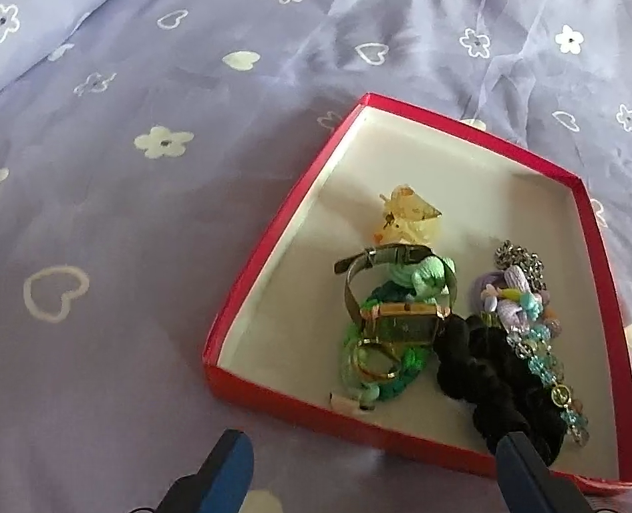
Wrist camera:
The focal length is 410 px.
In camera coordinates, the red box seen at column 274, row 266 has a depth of 221 mm.
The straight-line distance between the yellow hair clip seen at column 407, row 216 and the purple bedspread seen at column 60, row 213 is 213 mm.
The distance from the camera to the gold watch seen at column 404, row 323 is 179 mm.
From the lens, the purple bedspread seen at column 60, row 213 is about 222 mm away.
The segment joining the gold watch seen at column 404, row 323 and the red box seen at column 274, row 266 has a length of 78 mm.
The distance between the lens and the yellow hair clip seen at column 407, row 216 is 234 mm.
